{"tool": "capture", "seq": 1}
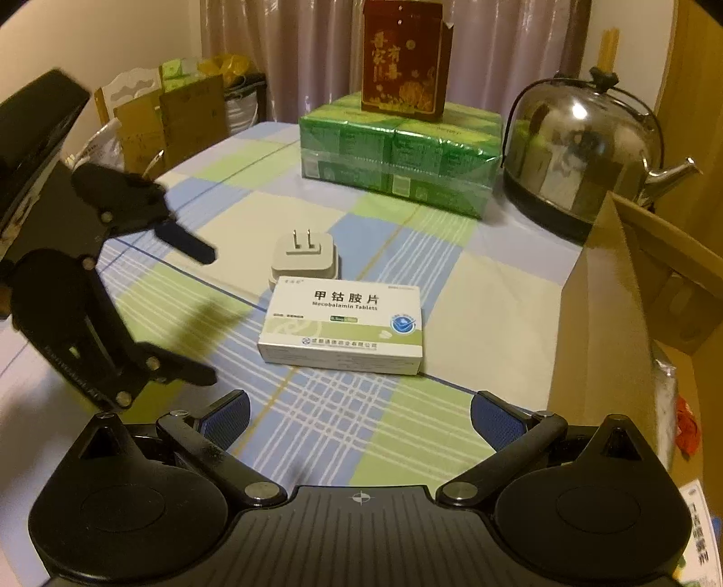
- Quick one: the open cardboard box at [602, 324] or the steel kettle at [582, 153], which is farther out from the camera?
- the steel kettle
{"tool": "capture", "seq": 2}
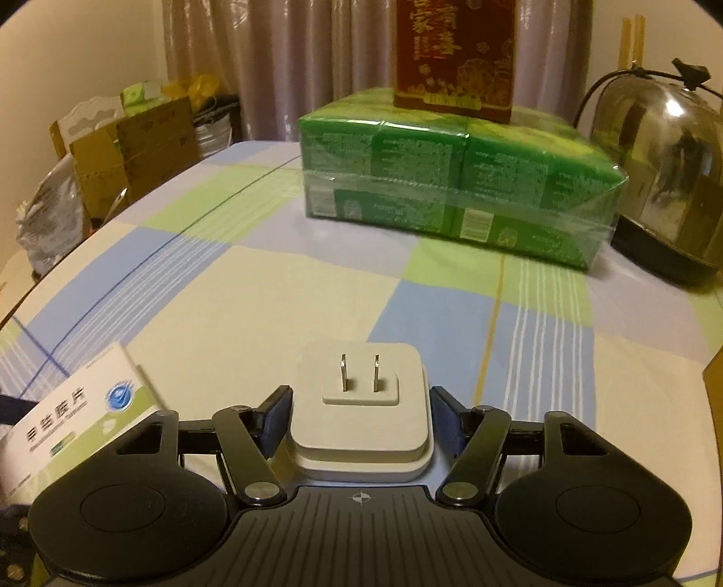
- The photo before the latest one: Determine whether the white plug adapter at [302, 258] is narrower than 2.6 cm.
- nope
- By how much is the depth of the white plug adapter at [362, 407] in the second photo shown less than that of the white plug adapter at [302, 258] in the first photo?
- 17.8 cm
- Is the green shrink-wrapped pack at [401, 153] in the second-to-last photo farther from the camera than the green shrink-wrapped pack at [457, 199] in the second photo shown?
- yep
